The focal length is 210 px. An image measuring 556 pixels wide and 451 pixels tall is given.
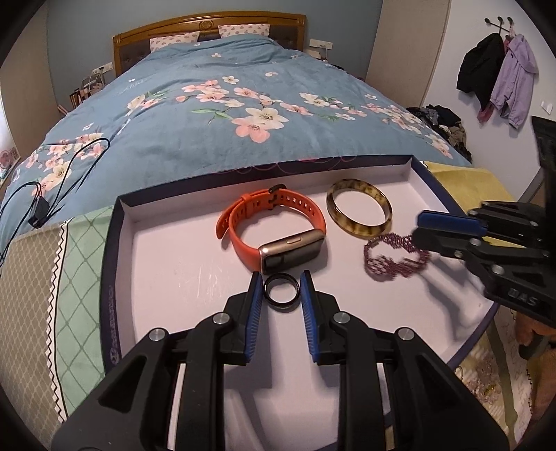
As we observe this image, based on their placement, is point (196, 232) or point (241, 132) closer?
point (196, 232)

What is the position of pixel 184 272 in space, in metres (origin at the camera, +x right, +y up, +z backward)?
(-0.064, -0.032, -0.129)

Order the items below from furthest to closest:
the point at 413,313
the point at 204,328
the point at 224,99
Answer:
1. the point at 224,99
2. the point at 413,313
3. the point at 204,328

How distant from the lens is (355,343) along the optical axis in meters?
0.063

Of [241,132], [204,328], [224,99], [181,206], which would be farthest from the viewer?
[224,99]

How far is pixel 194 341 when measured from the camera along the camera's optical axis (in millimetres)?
64

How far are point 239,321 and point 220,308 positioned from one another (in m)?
0.044

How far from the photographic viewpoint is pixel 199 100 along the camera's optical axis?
0.400 metres

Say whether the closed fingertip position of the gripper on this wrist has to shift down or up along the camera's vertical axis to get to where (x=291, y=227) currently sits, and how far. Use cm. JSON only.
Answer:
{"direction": "up", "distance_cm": 3.2}

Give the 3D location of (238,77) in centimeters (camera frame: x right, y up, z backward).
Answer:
(-15.5, 54.1, -64.4)

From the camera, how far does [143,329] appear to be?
10.1 centimetres

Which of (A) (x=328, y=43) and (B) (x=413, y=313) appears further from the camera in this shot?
(A) (x=328, y=43)

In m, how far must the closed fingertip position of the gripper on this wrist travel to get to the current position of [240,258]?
0.030

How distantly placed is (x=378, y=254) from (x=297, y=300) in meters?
0.073

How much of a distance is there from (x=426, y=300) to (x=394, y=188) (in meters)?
0.127

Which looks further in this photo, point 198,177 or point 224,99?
point 224,99

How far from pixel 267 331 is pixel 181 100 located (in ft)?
1.660

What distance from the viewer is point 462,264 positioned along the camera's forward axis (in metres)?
0.153

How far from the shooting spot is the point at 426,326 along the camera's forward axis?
0.383 feet

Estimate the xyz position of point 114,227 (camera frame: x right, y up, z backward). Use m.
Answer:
(-0.113, -0.003, -0.113)

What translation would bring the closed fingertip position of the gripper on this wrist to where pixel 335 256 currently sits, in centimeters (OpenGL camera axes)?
(4.0, 1.1, -1.8)

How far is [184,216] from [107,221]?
0.257ft

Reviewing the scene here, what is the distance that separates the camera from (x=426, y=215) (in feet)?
0.426

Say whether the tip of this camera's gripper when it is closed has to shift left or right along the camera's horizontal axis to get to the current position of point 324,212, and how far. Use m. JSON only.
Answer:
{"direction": "right", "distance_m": 0.037}

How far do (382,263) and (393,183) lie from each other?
111 mm

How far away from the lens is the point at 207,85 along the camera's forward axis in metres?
0.507

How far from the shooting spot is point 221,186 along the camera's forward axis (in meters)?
0.156
